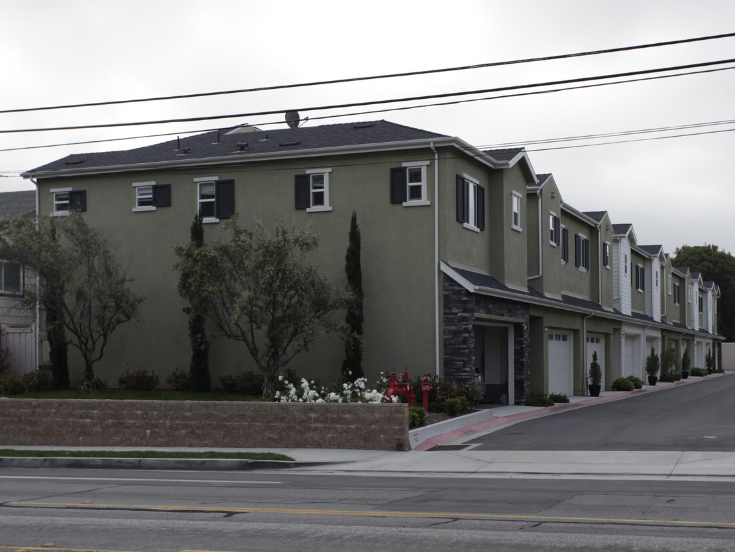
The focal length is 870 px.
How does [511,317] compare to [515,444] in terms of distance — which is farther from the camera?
[511,317]

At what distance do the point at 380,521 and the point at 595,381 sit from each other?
26.3 meters

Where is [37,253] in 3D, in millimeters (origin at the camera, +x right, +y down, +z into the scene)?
(-10323, -716, 27098)

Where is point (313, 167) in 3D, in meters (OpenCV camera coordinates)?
(-1.76, -3.51, 28.05)

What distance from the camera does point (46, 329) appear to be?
2689cm

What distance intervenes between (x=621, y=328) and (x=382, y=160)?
833 inches

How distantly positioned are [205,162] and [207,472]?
14.8 m

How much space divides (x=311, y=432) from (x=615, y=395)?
68.0 feet

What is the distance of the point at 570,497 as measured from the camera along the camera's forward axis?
39.8 ft

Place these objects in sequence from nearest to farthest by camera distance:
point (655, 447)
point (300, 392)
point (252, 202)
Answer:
point (655, 447) → point (300, 392) → point (252, 202)

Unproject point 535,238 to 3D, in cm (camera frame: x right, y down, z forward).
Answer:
(638, -143, 3292)

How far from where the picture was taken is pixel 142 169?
99.2 feet

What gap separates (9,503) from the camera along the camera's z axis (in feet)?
39.9

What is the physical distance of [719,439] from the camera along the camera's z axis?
1929 cm

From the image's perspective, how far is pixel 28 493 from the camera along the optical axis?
1333 centimetres

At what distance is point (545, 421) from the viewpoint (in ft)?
80.5

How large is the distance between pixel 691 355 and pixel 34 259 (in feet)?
173

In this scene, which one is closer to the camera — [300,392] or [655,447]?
[655,447]

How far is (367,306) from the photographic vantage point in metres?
27.1

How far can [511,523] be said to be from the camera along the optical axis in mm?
9902

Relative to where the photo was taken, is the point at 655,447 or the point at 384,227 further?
the point at 384,227

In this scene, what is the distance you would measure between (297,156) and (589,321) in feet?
53.9

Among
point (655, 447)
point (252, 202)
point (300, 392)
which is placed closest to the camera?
point (655, 447)
